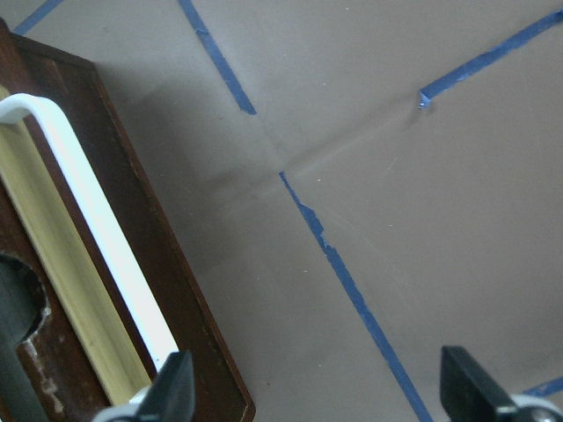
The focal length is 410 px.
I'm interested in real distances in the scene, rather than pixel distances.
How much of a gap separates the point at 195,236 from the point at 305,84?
0.527 ft

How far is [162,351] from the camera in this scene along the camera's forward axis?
195 millimetres

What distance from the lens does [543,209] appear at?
0.300 metres

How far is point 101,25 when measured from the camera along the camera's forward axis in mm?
356

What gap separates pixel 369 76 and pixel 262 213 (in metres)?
0.139

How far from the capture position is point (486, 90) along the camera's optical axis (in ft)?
0.979

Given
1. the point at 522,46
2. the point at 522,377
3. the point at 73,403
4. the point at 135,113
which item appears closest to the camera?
the point at 73,403

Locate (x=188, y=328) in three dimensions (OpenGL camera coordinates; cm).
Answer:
(-7.8, -9.6, -32.5)

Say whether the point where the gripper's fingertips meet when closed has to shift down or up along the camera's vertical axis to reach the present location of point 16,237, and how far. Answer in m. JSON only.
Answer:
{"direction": "up", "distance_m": 0.046}

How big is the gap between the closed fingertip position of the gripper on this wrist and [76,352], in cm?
11.5

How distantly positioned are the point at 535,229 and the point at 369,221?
12.2 centimetres

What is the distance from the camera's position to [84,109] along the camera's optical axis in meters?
0.322

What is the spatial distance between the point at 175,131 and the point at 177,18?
94 mm

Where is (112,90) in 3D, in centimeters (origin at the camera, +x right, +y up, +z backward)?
(-15.6, 10.5, -36.2)

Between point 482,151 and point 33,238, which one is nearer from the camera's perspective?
point 33,238

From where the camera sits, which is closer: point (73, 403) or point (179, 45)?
point (73, 403)

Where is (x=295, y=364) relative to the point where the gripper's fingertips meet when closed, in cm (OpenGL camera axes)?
(-0.3, -7.7, -19.6)

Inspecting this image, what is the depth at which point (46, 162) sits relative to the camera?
22.1 centimetres

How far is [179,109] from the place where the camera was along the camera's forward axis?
1.150 ft

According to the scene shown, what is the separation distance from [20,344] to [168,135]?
220 mm

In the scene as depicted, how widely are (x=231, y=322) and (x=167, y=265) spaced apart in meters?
0.078

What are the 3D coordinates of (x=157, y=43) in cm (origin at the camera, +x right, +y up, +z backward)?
(-11.1, 14.1, -34.8)

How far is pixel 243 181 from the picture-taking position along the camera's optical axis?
1.136 ft

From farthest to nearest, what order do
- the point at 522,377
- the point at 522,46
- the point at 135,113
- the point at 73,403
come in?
the point at 135,113 > the point at 522,377 > the point at 522,46 > the point at 73,403

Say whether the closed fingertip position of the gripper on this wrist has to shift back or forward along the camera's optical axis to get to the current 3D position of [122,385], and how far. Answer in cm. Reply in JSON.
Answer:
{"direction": "forward", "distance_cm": 4.2}

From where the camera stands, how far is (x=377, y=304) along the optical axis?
334 mm

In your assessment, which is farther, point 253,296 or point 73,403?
point 253,296
